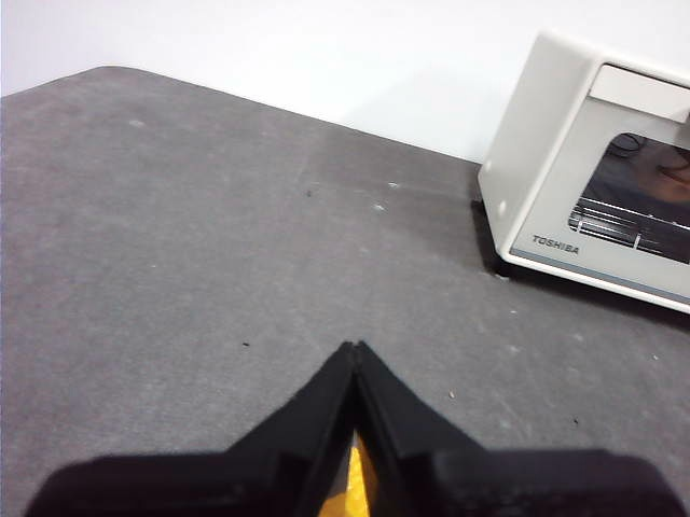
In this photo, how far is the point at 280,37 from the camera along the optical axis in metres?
0.692

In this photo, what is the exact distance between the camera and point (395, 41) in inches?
26.80

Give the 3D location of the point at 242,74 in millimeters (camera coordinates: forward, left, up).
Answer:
(725, 164, 272)

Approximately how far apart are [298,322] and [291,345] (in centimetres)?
2.4

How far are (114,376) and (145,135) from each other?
0.356 metres

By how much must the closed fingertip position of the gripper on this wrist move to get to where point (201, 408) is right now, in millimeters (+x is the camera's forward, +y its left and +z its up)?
(131, 80, -48)

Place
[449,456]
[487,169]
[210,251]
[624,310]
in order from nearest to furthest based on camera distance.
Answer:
[449,456] → [210,251] → [624,310] → [487,169]

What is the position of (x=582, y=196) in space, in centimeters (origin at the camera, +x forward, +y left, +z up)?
(39.5, -18.4, 5.0)

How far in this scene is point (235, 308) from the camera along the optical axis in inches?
12.94

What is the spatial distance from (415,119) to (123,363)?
0.580m

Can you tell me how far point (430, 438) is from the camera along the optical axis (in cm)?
8.1

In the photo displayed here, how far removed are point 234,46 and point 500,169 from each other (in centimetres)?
43.5

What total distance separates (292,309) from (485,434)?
5.83 inches

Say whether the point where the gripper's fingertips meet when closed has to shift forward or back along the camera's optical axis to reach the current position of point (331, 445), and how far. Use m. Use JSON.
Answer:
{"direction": "back", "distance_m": 0.034}

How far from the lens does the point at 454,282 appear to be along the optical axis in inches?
16.97

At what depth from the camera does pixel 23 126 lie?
0.482m

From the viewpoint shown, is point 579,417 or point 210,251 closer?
point 579,417

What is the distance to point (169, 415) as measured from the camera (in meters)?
0.247

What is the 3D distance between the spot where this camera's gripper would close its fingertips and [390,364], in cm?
20.1

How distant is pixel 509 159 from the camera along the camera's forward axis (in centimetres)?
48.0

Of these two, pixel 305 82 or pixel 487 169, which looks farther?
pixel 305 82

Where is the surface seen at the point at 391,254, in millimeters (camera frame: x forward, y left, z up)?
(446, -35, 4)

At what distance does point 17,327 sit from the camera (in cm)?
26.9

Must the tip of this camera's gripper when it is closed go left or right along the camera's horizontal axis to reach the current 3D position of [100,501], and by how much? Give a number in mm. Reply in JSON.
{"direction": "left", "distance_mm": 28}

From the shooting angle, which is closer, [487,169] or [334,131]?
[487,169]

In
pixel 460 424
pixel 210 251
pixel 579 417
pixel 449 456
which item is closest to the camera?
pixel 449 456

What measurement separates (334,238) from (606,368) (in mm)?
244
